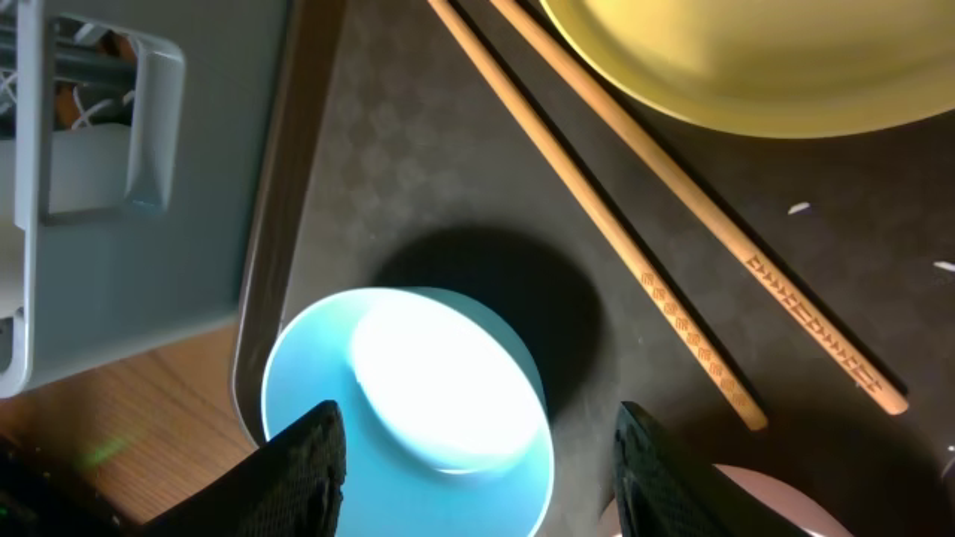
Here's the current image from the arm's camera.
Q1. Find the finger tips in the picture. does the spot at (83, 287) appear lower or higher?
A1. higher

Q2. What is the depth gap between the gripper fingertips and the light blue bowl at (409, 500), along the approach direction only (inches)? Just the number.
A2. 3.3

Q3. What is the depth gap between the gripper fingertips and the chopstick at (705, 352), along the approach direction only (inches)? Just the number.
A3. 3.2

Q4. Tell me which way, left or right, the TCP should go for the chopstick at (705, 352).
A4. right

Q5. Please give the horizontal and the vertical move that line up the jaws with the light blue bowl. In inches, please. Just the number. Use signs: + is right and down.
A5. -1.2, 4.6

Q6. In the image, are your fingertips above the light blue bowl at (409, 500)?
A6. yes

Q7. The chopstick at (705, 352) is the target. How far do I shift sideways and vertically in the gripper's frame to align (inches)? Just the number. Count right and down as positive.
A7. 3.4, 1.3

